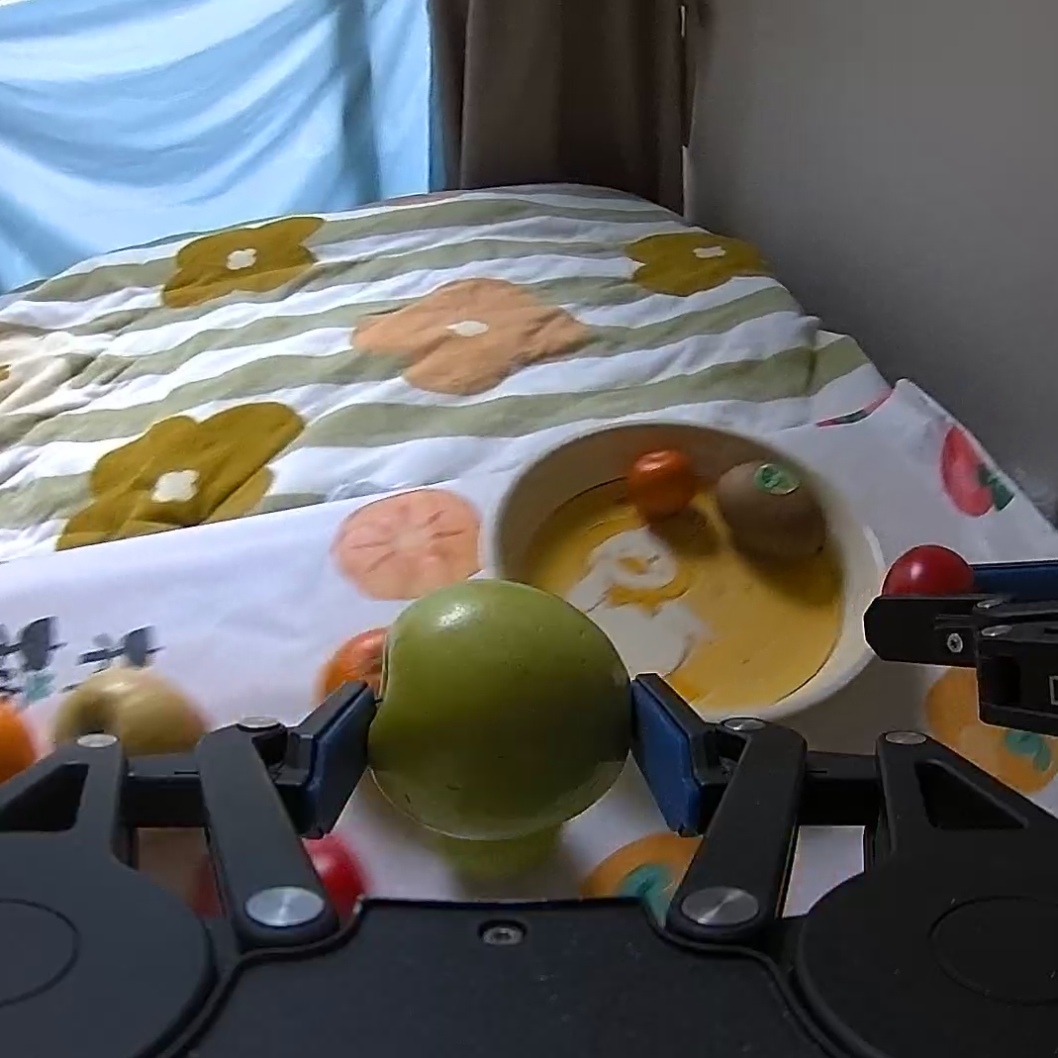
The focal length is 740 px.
> Does the green apple located at (502, 727) have a width larger than 9 centimeters? Answer in JSON.
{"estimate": false}
> Estimate the tomato located at (661, 481)'s real width, not how big it looks in the image. [centimeters] Answer in JSON.
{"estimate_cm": 3.9}
> Estimate the camera's range to the green apple located at (502, 727). [centimeters] Answer in JSON.
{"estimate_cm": 12.3}
